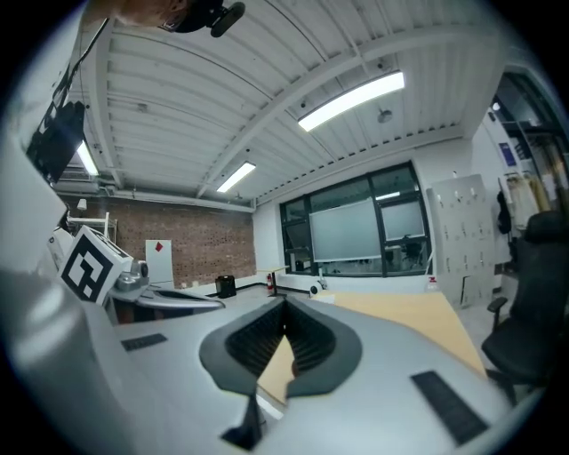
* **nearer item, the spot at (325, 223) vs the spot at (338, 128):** the spot at (338, 128)
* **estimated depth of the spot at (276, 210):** 3.9 meters
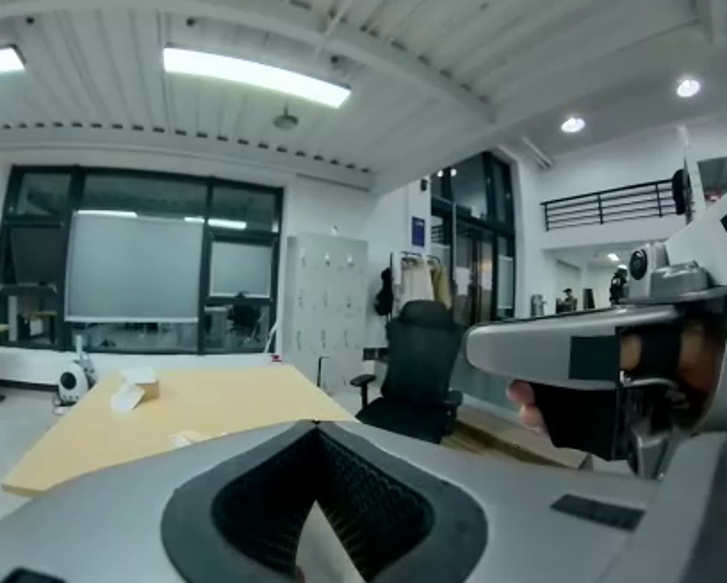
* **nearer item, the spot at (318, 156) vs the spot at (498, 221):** the spot at (318, 156)
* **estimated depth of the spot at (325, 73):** 1.7 meters
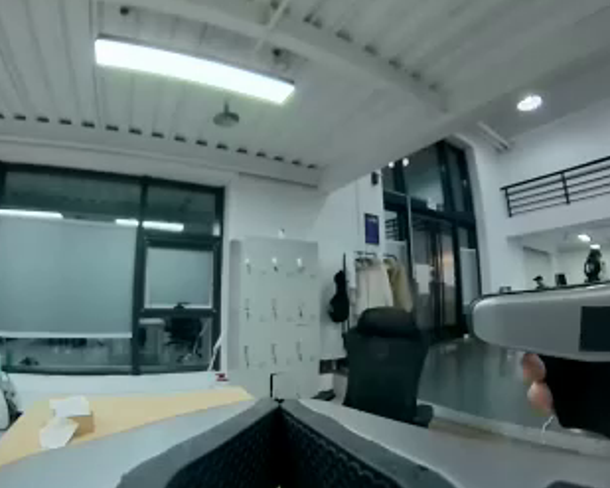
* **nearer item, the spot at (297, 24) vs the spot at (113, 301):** the spot at (297, 24)
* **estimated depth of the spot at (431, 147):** 6.0 meters
